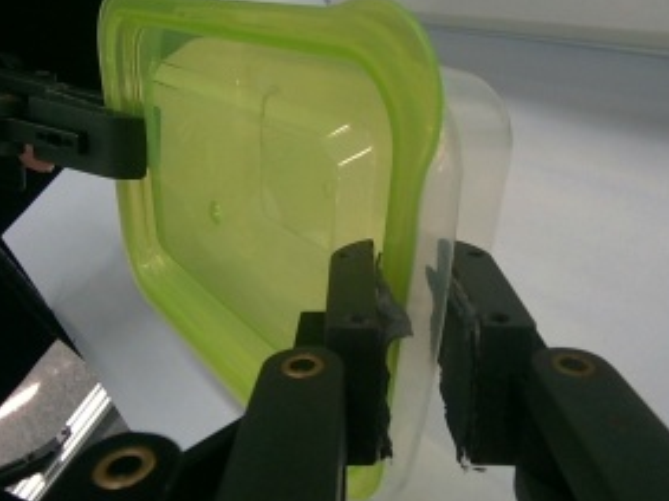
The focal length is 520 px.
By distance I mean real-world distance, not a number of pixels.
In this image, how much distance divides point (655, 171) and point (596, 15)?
9.3 cm

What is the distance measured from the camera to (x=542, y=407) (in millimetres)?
64

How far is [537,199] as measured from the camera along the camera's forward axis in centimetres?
23.1

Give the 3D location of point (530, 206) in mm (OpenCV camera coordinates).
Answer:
(90, -20, 231)

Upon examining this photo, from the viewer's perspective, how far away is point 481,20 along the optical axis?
293 mm

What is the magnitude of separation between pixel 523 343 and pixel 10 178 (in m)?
0.233

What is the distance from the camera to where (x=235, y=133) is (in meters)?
0.179

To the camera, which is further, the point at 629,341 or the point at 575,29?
the point at 575,29

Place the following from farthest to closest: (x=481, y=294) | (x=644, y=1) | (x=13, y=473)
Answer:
(x=13, y=473), (x=644, y=1), (x=481, y=294)

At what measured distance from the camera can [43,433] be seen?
1.377 meters

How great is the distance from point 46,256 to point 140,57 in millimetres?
288

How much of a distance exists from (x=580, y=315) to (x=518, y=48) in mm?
164

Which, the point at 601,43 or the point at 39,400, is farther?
the point at 39,400

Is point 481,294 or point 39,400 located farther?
point 39,400

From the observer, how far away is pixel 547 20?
264mm

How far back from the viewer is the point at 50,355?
1532 mm

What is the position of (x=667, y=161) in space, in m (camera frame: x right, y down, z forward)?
(0.141, -0.038, 0.209)

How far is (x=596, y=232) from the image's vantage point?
0.210 metres

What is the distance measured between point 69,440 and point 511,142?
1403 mm

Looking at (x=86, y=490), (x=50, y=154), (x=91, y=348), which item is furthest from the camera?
(x=91, y=348)

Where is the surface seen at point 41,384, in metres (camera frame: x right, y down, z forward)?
(-0.825, 0.377, 1.487)

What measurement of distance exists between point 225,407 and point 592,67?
252 millimetres

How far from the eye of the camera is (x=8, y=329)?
1.224m
